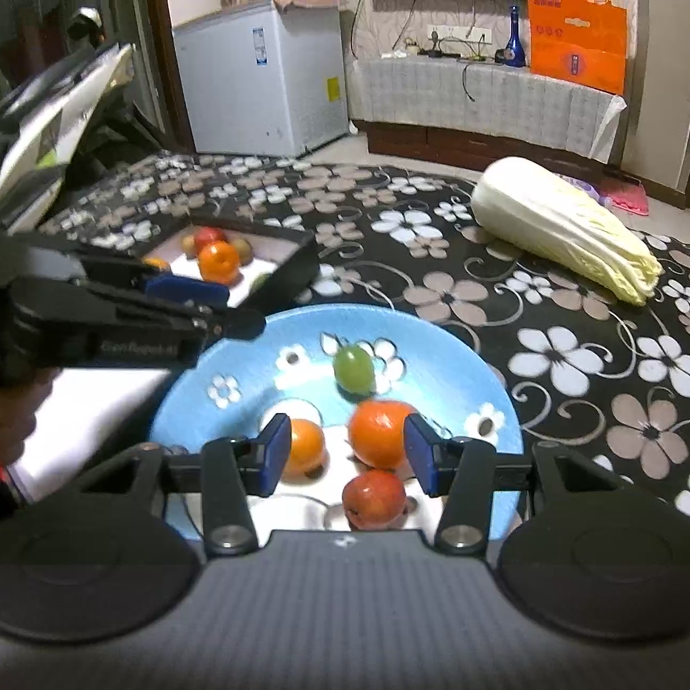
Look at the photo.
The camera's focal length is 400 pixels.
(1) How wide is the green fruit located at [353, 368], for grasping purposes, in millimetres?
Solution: Looks like 25 millimetres.
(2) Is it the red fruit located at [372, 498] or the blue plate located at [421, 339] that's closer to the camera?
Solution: Should be the red fruit.
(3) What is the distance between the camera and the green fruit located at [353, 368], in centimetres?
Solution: About 23.9 centimetres.
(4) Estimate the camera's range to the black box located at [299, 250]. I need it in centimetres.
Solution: Somewhere near 31.2 centimetres.
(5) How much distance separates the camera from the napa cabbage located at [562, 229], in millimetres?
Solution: It's about 305 millimetres away.
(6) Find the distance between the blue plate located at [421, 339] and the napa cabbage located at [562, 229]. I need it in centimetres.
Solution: approx 18.0 centimetres
